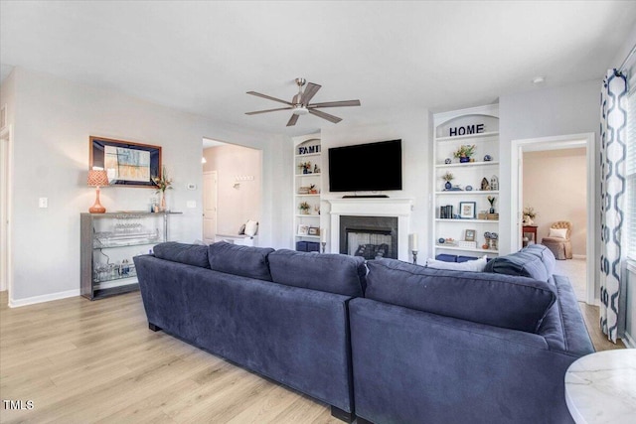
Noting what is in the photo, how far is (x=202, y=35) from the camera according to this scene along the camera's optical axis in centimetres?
287

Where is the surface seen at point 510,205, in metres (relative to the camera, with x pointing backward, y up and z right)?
(-4.32, 0.09, 2.59)

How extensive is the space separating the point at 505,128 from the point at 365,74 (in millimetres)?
2152

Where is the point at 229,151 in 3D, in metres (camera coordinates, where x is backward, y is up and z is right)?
(-7.61, 1.44, -2.11)

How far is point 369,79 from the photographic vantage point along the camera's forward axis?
388 centimetres

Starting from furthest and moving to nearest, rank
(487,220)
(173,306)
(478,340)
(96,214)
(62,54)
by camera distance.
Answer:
(487,220) → (96,214) → (62,54) → (173,306) → (478,340)

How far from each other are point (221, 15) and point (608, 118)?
3491 millimetres

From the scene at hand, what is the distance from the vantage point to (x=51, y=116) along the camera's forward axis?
12.4ft

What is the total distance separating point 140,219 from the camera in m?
4.64

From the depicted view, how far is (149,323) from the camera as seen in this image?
2.92m

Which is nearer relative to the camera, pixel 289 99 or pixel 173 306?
pixel 173 306

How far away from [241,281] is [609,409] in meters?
1.78

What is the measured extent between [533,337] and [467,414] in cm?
42

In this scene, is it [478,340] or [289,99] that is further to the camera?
[289,99]

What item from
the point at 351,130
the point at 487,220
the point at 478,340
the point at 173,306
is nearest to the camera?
the point at 478,340

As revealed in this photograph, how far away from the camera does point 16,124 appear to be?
355 centimetres

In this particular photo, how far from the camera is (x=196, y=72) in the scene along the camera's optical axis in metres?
3.66

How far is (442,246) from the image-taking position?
517 cm

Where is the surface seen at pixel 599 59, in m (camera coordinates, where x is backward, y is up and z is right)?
(-3.28, 1.57, 2.89)

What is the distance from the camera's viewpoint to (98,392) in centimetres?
197

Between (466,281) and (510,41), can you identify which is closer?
(466,281)

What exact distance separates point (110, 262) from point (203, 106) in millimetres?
2573

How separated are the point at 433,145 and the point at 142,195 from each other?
14.9 feet
